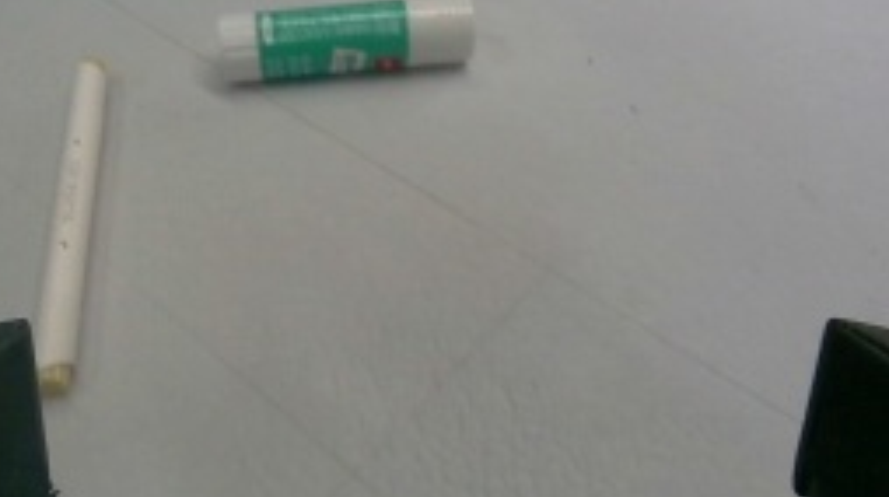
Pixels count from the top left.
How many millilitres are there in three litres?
There are 3,000 millilitres in three litres.
Please, the length of the green-and-white glue stick at pixel column 344, row 36?
Around 100 mm
narrower than 10 mm, the green-and-white glue stick at pixel column 344, row 36? (Y/N)
N
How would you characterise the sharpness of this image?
Somewhat soft and blurry.
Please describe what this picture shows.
A green-and-white tube resembling a glue stick and a slender white stick with yellowish ends lie on a grey surface, with two dark gripper fingers visible at the lower edges.
